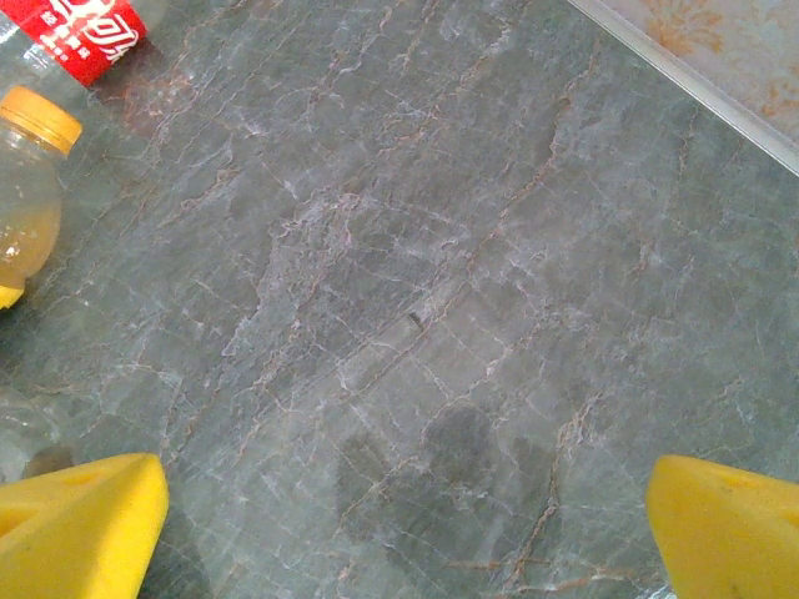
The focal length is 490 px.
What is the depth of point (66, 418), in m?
0.22
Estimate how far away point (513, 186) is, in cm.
22.8
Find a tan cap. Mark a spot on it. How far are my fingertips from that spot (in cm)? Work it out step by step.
Where the fingertips would meet: at (406, 478), depth ≈ 9.3 cm
Tan cap: at (23, 106), depth ≈ 21.5 cm
Forward = object depth - fingertip depth = 21.5 - 9.3 = 12.2 cm
Right of the fingertips ≈ -17.0 cm
Down from the fingertips ≈ -11.9 cm
Distance = √(forward² + right² + down²) = √(12.2² + (-17.0)² + (-11.9)²) = 24.1 cm
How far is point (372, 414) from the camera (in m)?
0.21
